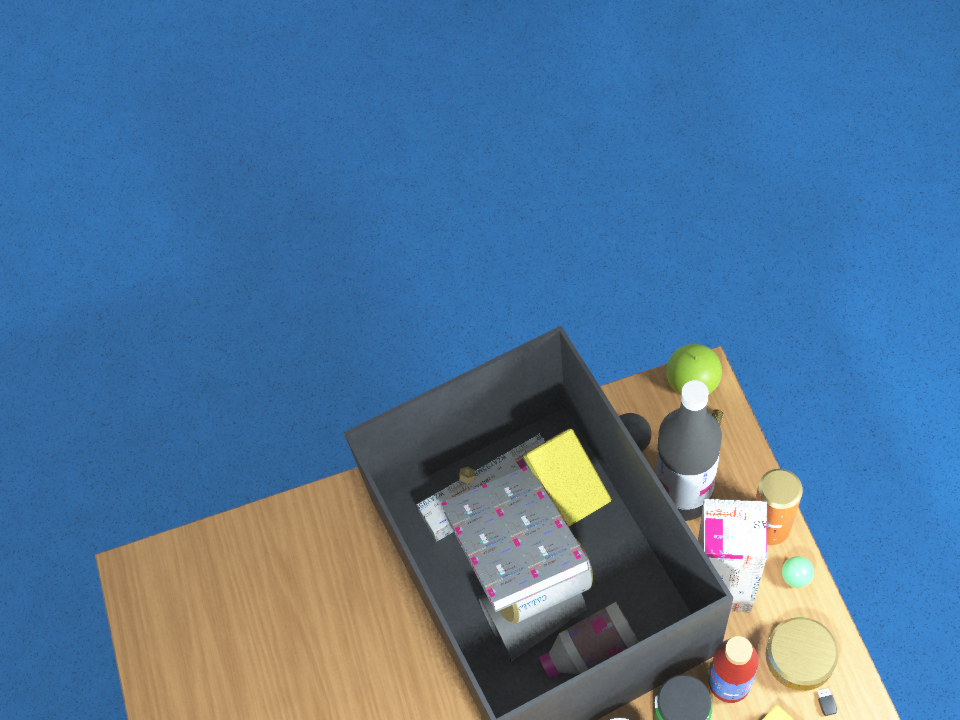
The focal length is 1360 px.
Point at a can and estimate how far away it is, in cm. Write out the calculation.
Position in the image: (801, 653)
Edge pixels: (786, 685), (817, 621)
Apparent size = √((817 - 786)² + (685 - 621)²) = 71 px
True size ≈ 8.8 cm
Depth = focal length × true size / apparent size = 1360 × 8.8 / 71 = 168.6 cm
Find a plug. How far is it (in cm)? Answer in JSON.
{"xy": [827, 702], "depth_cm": 166.0}
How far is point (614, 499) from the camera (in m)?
1.81
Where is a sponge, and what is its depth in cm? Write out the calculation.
Position in the image: (567, 476)
Edge pixels: (546, 441), (589, 513)
Apparent size = √((589 - 546)² + (513 - 441)²) = 84 px
True size ≈ 10.3 cm
Depth = focal length × true size / apparent size = 1360 × 10.3 / 84 = 166.8 cm
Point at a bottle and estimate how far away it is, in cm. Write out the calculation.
Position in the image: (589, 642)
Edge pixels: (544, 666), (627, 622)
Apparent size = √((627 - 544)² + (666 - 622)²) = 94 px
True size ≈ 11.7 cm
Depth = focal length × true size / apparent size = 1360 × 11.7 / 94 = 169.3 cm
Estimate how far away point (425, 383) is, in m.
2.92
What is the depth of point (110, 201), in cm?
322.5
